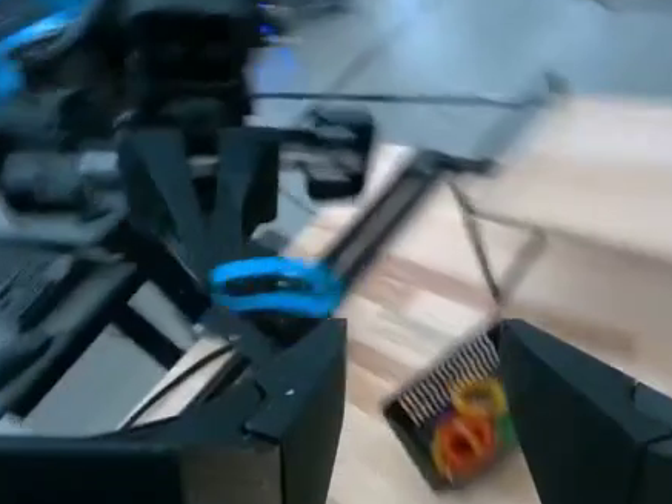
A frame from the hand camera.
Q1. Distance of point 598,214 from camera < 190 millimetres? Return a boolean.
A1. false

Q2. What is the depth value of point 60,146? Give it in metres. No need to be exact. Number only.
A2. 0.25

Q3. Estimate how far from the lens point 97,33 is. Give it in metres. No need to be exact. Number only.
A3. 0.29

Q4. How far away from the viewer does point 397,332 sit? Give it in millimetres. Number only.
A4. 627

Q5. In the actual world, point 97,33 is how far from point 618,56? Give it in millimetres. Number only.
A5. 2588

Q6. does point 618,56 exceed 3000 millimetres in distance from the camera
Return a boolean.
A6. false

